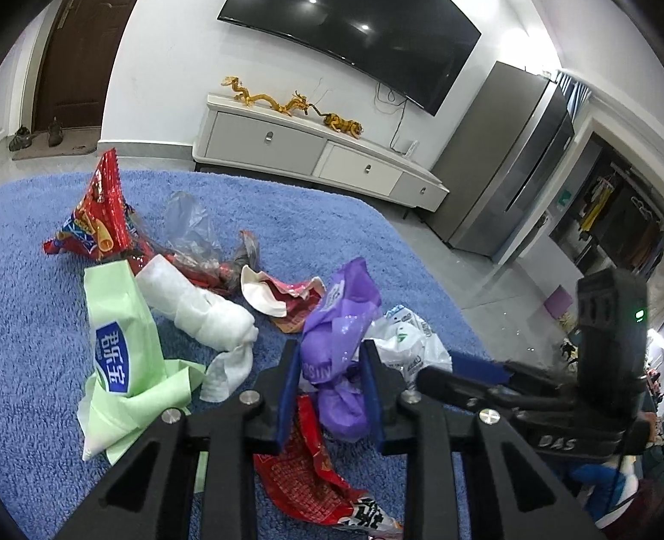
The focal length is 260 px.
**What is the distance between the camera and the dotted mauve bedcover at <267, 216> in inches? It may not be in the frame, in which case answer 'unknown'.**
unknown

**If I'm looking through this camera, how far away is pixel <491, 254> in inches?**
94.9 in.

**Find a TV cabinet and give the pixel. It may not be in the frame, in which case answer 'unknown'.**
<309, 147>

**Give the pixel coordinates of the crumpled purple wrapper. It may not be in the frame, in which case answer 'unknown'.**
<341, 328>

